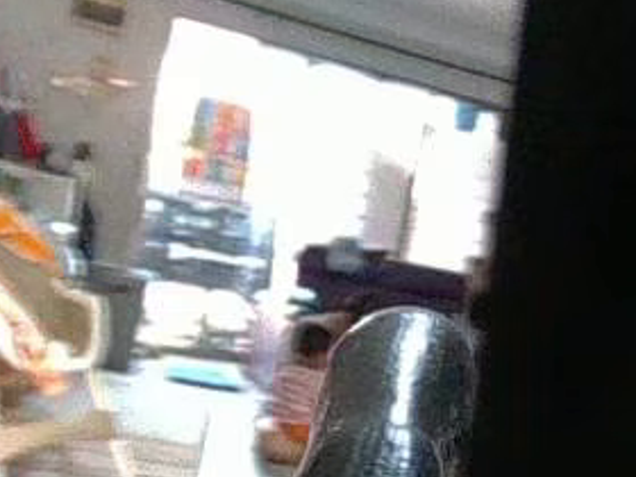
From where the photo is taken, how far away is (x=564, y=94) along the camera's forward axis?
1.99 inches

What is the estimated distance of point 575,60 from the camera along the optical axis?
5.0 cm

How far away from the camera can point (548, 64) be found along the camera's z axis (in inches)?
1.99

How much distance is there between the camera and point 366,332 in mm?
96

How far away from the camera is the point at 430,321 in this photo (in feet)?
0.315

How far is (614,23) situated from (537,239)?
1.2cm

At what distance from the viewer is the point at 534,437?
0.175 ft

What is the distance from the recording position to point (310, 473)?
0.076 metres

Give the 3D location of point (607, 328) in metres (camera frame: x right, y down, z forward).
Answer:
(0.017, 0.005, 0.051)

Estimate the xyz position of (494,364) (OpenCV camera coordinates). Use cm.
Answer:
(1.0, 0.7, 5.4)

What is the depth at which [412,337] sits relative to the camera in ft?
0.305

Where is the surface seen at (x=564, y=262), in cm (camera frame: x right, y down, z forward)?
(1.4, 0.1, 5.2)

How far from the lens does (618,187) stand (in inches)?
1.98
